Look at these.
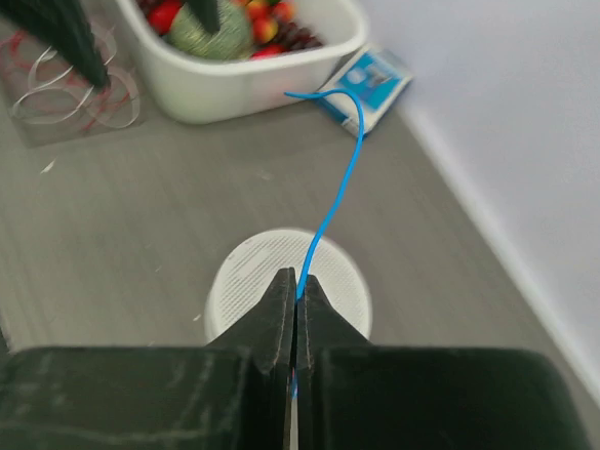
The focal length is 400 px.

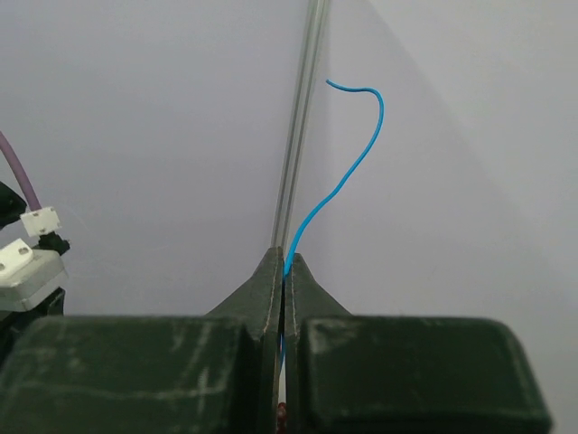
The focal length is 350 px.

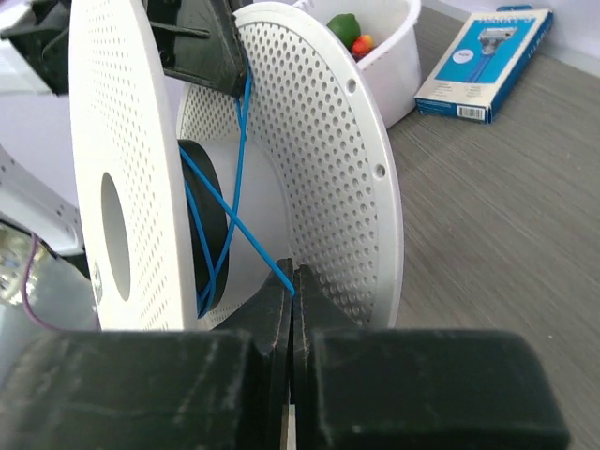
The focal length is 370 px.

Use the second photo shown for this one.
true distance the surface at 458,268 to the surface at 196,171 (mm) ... 513
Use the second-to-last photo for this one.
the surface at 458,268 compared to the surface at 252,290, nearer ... surface at 252,290
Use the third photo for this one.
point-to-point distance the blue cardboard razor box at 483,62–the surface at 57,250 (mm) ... 695
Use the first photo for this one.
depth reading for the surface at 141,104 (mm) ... 606
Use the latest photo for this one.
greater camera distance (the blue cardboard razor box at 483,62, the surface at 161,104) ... blue cardboard razor box at 483,62
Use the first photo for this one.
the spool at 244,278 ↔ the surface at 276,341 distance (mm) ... 399
